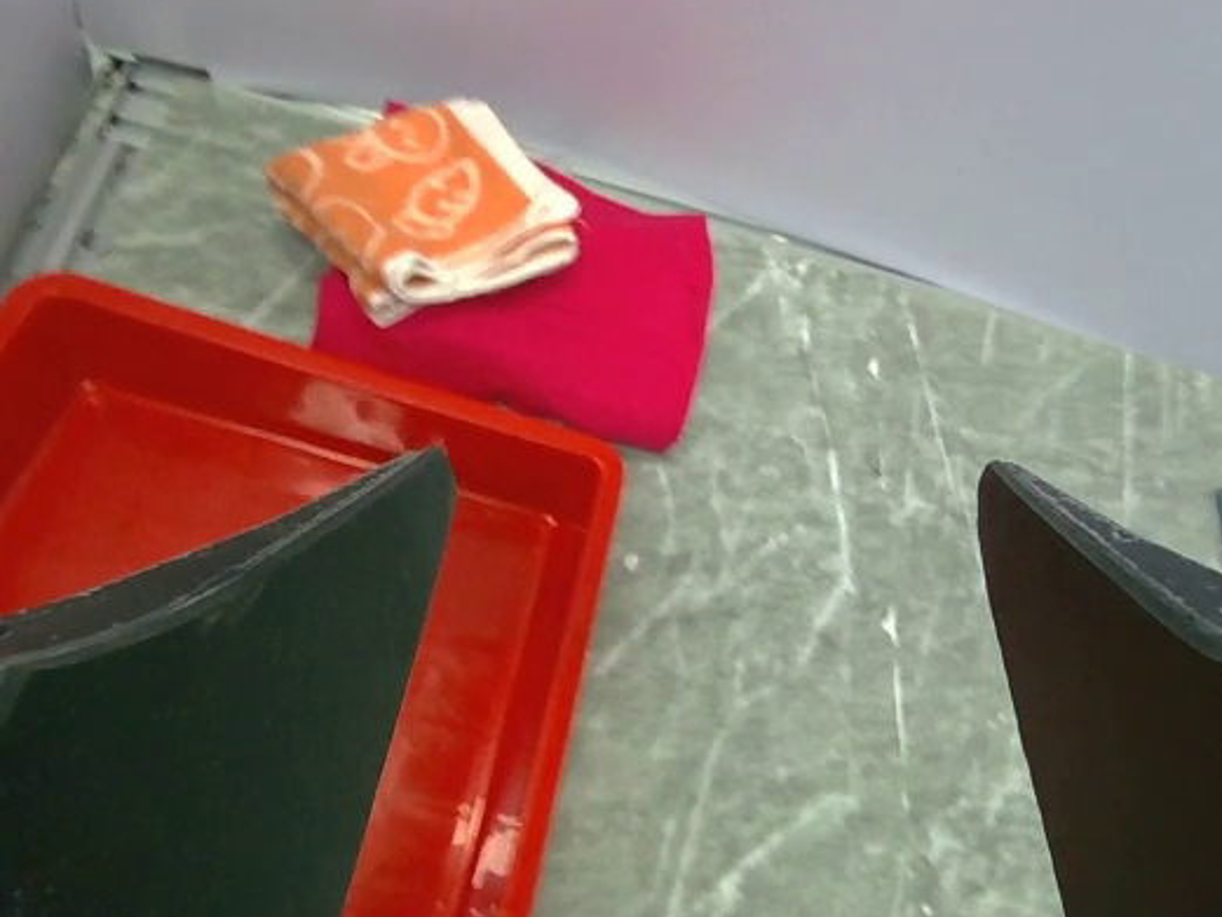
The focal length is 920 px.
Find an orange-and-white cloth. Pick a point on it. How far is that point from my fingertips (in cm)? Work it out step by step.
Where the fingertips would meet: at (710, 478), depth ≈ 14.9 cm
Orange-and-white cloth: at (425, 205), depth ≈ 51.1 cm
Forward = object depth - fingertip depth = 51.1 - 14.9 = 36.2 cm
Right of the fingertips ≈ -17.4 cm
Down from the fingertips ≈ -10.9 cm
Total distance = √(forward² + right² + down²) = √(36.2² + (-17.4)² + (-10.9)²) = 41.6 cm
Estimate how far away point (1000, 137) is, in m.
0.63
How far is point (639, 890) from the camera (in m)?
0.46
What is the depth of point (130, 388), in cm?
46.3
